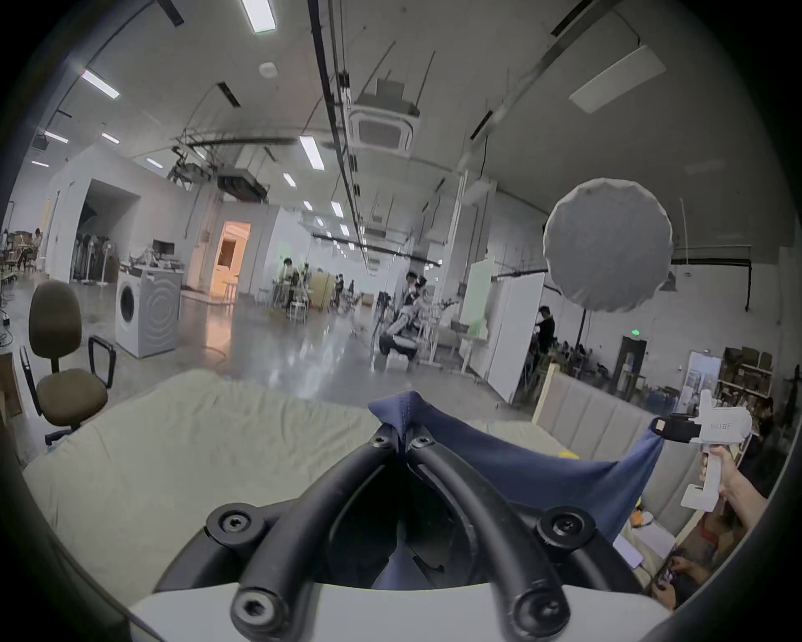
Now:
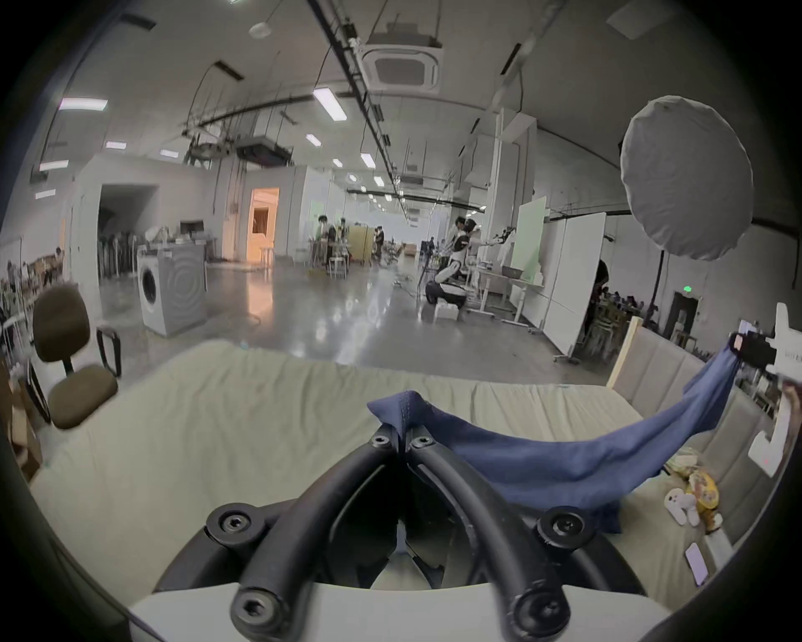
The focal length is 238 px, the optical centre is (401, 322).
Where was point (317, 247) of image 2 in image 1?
[279, 289]
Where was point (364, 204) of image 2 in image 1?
[327, 249]
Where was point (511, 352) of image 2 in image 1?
[455, 398]
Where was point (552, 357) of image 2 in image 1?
[494, 404]
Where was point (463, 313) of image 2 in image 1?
[413, 364]
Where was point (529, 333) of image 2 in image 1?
[474, 383]
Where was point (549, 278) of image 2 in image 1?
[493, 332]
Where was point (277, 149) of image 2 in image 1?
[255, 184]
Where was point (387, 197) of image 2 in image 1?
[350, 245]
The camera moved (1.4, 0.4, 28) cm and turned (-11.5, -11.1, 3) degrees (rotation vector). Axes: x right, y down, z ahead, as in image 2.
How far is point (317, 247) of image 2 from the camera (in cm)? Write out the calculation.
Same point in image 1: (279, 289)
Lens distortion: too large to triangulate
Depth ≈ 576.6 cm
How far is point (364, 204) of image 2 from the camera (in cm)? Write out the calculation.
Same point in image 1: (327, 249)
Lens distortion: too large to triangulate
Depth ≈ 631.5 cm
